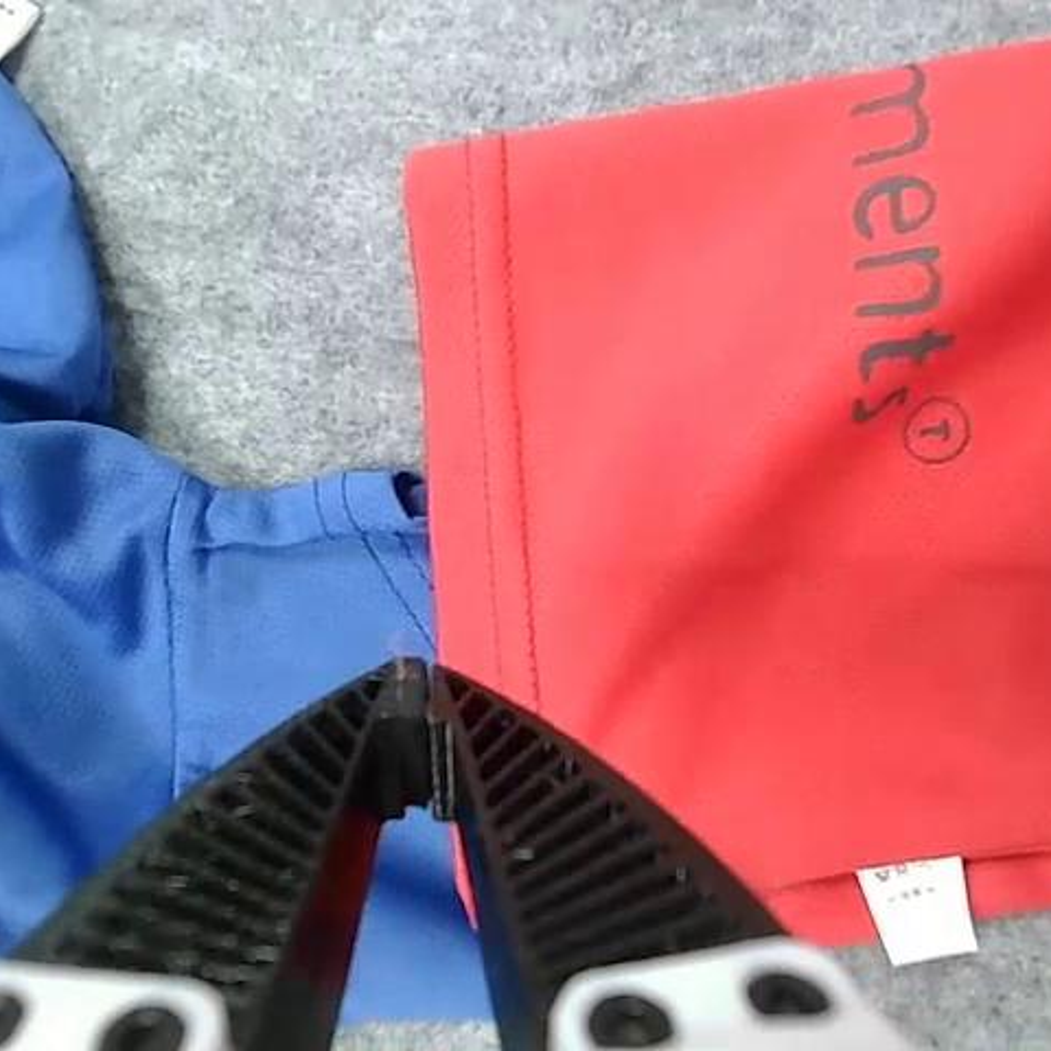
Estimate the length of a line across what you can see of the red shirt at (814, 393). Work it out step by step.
True size ≈ 14.8 cm
Edges: (792, 85), (854, 941)
Size in pixels = √((854 - 792)² + (941 - 85)²) = 858 px
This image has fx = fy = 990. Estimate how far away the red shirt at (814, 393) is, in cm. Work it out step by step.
Distance from the camera = focal length · true size / size in pixels = 990 · 14.8 / 858 = 17.1 cm
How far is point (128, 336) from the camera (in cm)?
20.3
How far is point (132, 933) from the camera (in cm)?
8.3
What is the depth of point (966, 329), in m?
0.16
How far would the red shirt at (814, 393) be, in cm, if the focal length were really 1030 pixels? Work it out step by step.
Distance from the camera = focal length · true size / size in pixels = 1030 · 14.8 / 858 = 17.8 cm
